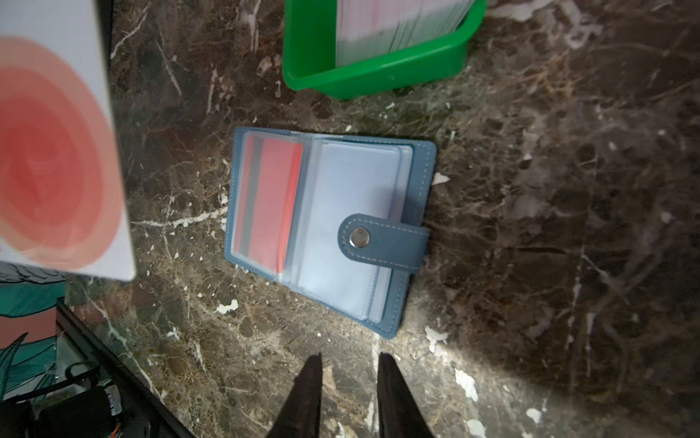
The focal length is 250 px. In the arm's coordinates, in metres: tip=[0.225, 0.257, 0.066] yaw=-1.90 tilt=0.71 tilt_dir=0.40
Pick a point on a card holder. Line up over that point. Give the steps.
Card holder: at (307, 181)
Going straight down, the gripper lands at: (393, 324)
Offset right in the picture ~ -0.056 m
Offset up in the picture ~ 0.081 m
Picture right, in the arm's axes = (cos(yaw), sin(yaw)) = (cos(-1.90), sin(-1.90)) = (-0.323, -0.946)
Picture up, in the arm's axes = (-sin(yaw), cos(yaw)) = (0.946, -0.323)
Move = offset right * picture right + offset up * picture up = -0.056 * (-0.323, -0.946) + 0.081 * (0.946, -0.323) = (0.095, 0.027) m
Target = tip + move = (0.225, 0.257) + (0.095, 0.027) = (0.320, 0.284) m
Length of the move = sqrt(0.095**2 + 0.027**2) = 0.099 m
Lined up to begin with (within 0.02 m)? 0.099 >= 0.02, so no
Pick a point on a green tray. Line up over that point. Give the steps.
Green tray: at (436, 60)
Going straight down, the gripper lands at: (393, 324)
Offset right in the picture ~ 0.030 m
Offset up in the picture ~ 0.116 m
Picture right, in the arm's axes = (cos(yaw), sin(yaw)) = (cos(-1.90), sin(-1.90)) = (-0.323, -0.946)
Picture up, in the arm's axes = (-sin(yaw), cos(yaw)) = (0.946, -0.323)
Move = offset right * picture right + offset up * picture up = 0.030 * (-0.323, -0.946) + 0.116 * (0.946, -0.323) = (0.100, -0.066) m
Target = tip + move = (0.225, 0.257) + (0.100, -0.066) = (0.325, 0.191) m
Length of the move = sqrt(0.100**2 + (-0.066)**2) = 0.120 m
Lined up to begin with (within 0.02 m)? 0.120 >= 0.02, so no
